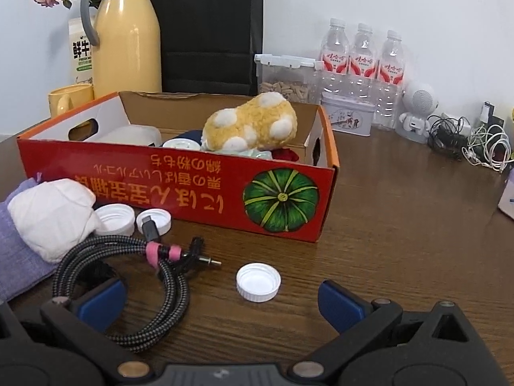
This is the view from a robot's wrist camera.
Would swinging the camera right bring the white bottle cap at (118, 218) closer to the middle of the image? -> No.
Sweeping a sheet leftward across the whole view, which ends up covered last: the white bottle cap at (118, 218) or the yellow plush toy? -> The white bottle cap.
